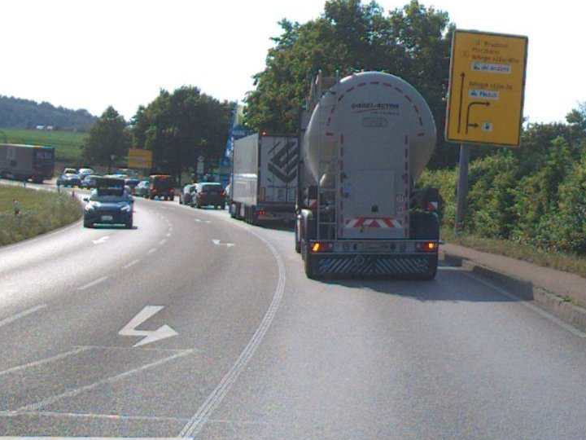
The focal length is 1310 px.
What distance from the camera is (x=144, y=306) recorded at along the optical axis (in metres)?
18.6

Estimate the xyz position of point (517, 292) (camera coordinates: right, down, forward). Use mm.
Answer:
(3788, 1169, 21981)

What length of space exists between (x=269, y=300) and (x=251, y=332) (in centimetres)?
448

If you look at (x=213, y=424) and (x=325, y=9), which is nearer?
(x=213, y=424)

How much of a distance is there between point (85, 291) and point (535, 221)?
54.7ft

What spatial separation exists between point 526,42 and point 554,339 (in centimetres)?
2915

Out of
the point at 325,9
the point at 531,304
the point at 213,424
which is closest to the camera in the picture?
the point at 213,424

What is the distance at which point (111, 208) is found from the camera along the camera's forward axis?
52.8 metres

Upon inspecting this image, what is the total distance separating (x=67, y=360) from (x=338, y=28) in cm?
6625

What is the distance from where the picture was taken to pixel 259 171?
57937 mm

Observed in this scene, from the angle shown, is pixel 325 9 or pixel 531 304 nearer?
pixel 531 304

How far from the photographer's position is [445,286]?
2363 cm

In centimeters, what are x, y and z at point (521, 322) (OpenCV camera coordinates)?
(293, 126, 1675)

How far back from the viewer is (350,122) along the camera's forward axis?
80.7 ft

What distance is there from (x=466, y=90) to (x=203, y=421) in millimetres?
34389

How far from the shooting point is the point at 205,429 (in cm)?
898

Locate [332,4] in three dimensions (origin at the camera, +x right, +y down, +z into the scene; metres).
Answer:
(2.38, -12.19, 78.24)

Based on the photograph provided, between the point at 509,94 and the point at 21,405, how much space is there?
34265mm

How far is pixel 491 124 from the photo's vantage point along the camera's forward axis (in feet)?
140

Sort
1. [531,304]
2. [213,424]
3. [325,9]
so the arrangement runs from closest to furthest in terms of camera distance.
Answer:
1. [213,424]
2. [531,304]
3. [325,9]

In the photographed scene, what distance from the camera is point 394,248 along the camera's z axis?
24317 mm

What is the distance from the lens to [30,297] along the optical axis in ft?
66.6

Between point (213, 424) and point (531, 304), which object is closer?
point (213, 424)
